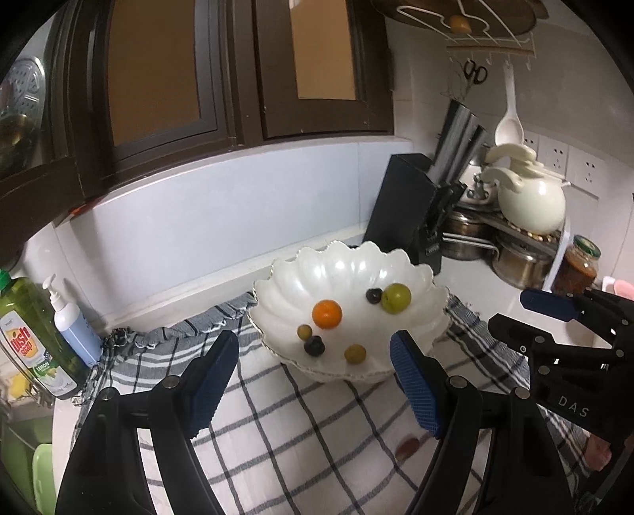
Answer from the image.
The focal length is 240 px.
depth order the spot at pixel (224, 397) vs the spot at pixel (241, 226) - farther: The spot at pixel (241, 226).
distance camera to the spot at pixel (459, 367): 276 millimetres.
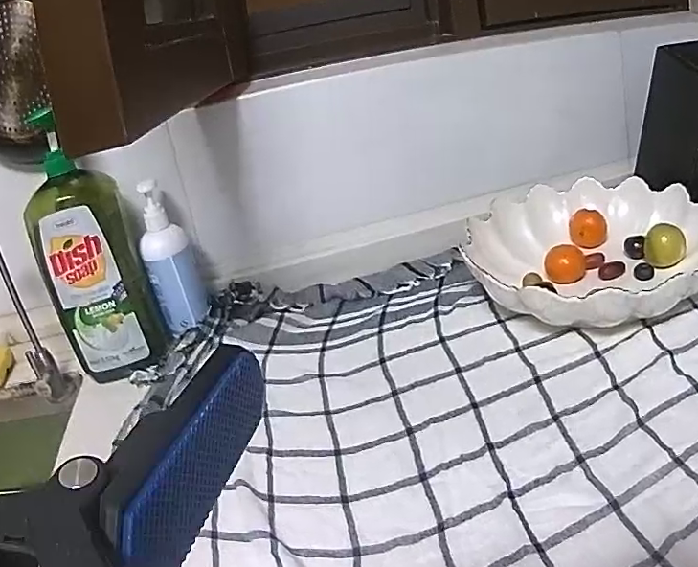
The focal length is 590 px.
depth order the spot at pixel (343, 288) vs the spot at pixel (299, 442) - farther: The spot at pixel (343, 288).
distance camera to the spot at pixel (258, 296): 696 millimetres.
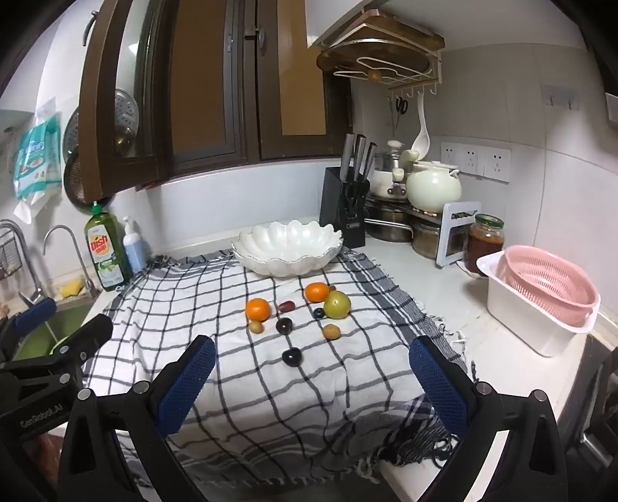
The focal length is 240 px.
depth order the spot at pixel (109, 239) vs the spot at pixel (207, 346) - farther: The spot at pixel (109, 239).
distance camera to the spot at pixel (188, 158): 695 millimetres.
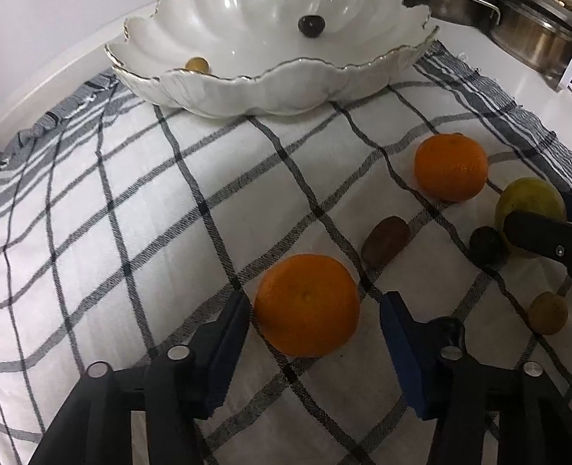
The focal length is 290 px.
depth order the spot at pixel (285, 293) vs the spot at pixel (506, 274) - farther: The spot at pixel (506, 274).
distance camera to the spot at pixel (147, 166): 193 millimetres.
